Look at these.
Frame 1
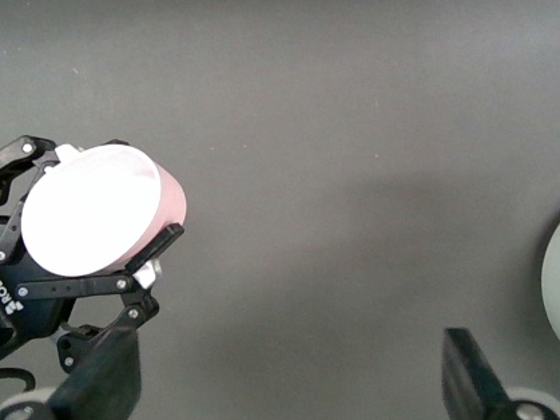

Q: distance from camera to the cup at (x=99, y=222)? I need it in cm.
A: 31.4
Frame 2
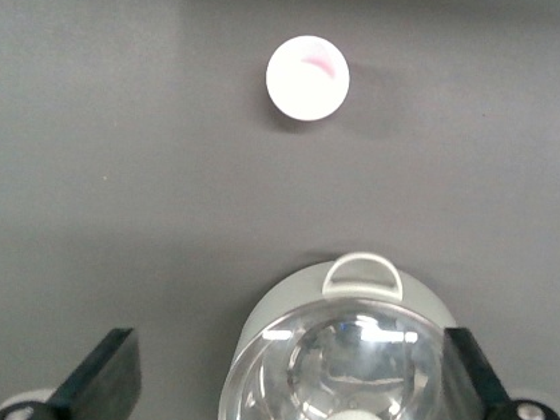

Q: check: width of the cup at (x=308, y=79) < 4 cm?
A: no
